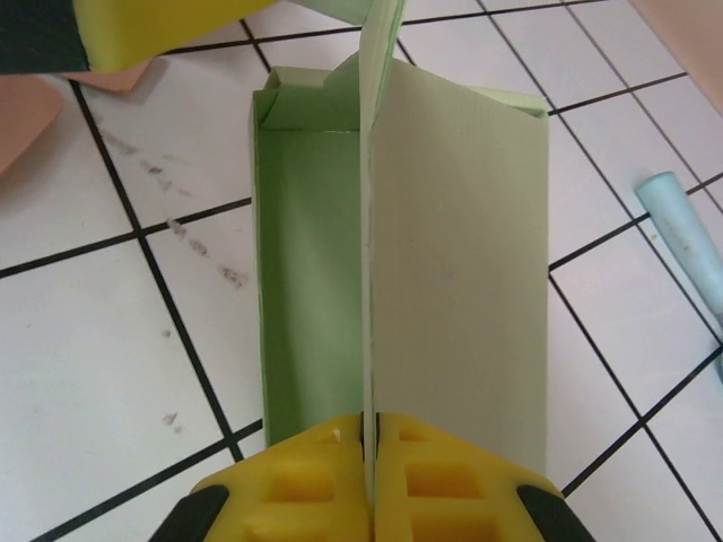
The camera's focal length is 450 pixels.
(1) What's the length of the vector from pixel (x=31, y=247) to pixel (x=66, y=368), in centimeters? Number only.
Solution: 5.4
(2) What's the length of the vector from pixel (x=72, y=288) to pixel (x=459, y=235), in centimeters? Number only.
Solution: 15.7
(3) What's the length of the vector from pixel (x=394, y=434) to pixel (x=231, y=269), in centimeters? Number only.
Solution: 14.7
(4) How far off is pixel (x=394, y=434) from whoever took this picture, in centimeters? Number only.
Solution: 8.0
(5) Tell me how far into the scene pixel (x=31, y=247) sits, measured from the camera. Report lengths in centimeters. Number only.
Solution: 18.2
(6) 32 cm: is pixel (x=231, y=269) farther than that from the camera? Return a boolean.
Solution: false
